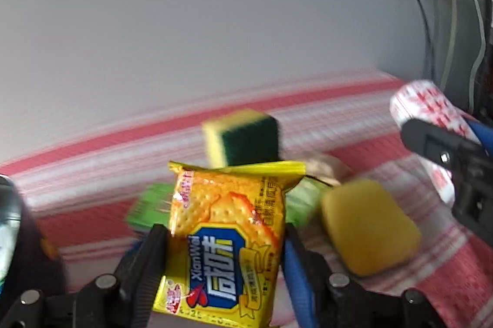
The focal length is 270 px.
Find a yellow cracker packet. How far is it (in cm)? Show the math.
Location: (228, 213)
Edge pixels: (169, 235), (282, 247)
Size in the image = sqrt((282 - 169)**2 + (247 - 235)**2) = 114 px
True size ~ 4.6 cm
Distance from the camera = focal length * true size / size in the image = 270 * 4.6 / 114 = 10.9 cm
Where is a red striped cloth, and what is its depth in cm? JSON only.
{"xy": [80, 188], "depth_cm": 26.5}
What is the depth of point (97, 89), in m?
0.37
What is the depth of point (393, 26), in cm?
45.3
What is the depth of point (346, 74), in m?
0.47
